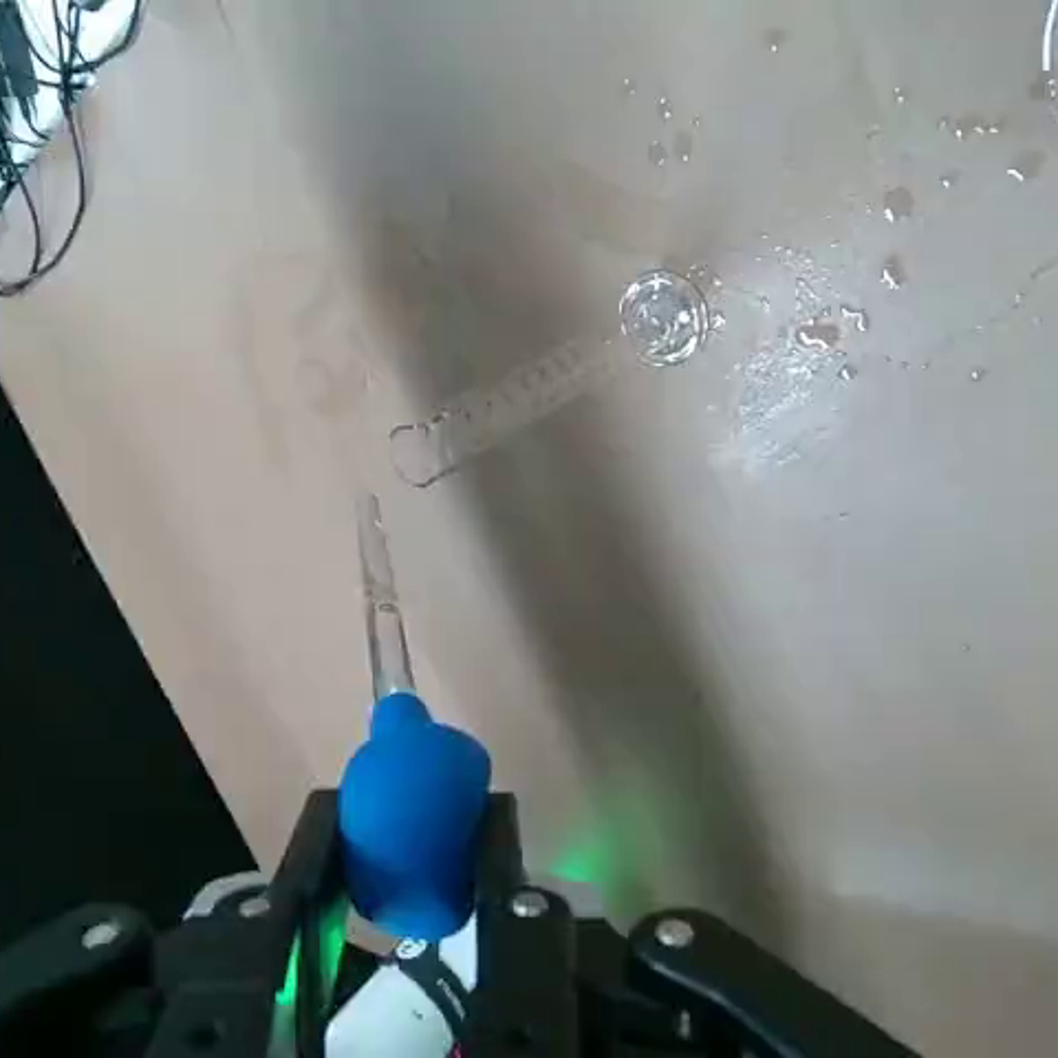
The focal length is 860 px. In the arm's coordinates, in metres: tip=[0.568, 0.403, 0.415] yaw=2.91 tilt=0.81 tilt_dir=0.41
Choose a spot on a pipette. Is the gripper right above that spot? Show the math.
Pipette: at (408, 796)
Spot straight below the gripper: (979, 299)
Offset right in the image ≈ 0.006 m, ignoring height (the point only appears left of the landing spot because of the viewpoint)
Offset up in the image ≈ 0.021 m, ignoring height (the point only appears below the landing spot because of the viewpoint)
Image right, in the arm's axes = (cos(yaw), sin(yaw)) = (cos(2.91), sin(2.91)) = (-0.973, 0.230)
Image up, in the arm's axes = (-sin(yaw), cos(yaw)) = (-0.230, -0.973)
Move = offset right × image right + offset up × image up = 0.006 × (-0.973, 0.230) + 0.021 × (-0.230, -0.973) = (-0.011, -0.019) m
New position = tip + move = (0.568, 0.403) + (-0.011, -0.019) = (0.557, 0.384) m
Distance to move = √((-0.011)² + (-0.019)²) = 0.022 m
Lined up (within 0.02 m)? 0.022 ≥ 0.02, so no
